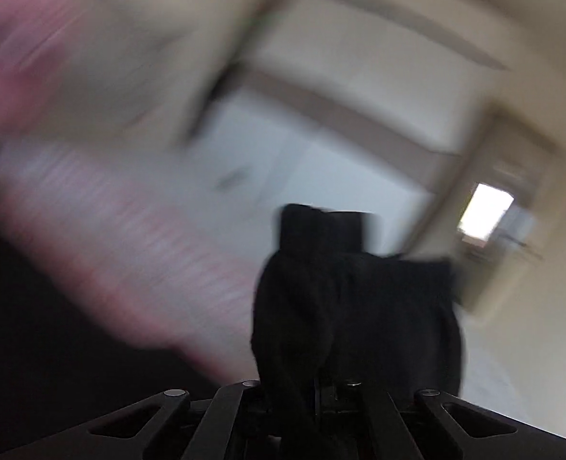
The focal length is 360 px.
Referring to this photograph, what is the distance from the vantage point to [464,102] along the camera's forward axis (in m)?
1.901

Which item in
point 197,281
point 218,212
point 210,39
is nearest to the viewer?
point 197,281

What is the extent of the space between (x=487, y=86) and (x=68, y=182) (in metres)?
2.238

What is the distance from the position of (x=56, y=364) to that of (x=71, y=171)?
675 mm

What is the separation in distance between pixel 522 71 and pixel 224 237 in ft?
7.975

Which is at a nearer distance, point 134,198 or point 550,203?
point 134,198

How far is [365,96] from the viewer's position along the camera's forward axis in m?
2.072

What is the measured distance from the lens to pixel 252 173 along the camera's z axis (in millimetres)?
2309

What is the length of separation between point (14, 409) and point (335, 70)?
2.303 metres

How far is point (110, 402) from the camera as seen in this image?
244 millimetres

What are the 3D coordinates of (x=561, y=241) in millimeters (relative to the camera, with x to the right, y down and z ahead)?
(1598, 2, 1603)

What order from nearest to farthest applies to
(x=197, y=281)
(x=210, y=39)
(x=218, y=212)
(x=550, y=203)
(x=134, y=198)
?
1. (x=197, y=281)
2. (x=134, y=198)
3. (x=218, y=212)
4. (x=550, y=203)
5. (x=210, y=39)

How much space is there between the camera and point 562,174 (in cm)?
176.6

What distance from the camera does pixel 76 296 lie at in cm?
35.8

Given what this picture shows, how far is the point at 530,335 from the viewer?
1.488 m

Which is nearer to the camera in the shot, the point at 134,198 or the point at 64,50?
the point at 134,198

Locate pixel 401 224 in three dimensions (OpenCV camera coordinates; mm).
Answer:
(708, -43, 2071)

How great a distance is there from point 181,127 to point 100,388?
2.367 meters

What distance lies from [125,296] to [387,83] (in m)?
2.063

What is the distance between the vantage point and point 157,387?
0.942 feet

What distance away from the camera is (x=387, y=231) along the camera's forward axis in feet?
6.876

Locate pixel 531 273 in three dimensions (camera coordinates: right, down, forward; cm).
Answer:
(147.0, 20.9, 174.2)

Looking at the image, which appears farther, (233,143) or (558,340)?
(233,143)
